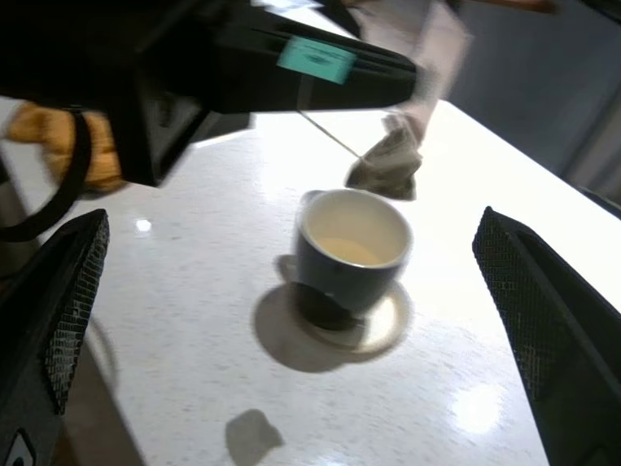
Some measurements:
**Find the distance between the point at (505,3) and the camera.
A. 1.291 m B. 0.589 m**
A

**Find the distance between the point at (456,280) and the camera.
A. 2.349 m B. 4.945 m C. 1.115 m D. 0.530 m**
D

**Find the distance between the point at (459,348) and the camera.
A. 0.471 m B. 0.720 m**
A

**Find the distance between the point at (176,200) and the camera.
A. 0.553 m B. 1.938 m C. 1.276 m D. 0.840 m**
A

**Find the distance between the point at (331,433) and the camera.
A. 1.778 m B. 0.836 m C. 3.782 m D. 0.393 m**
D

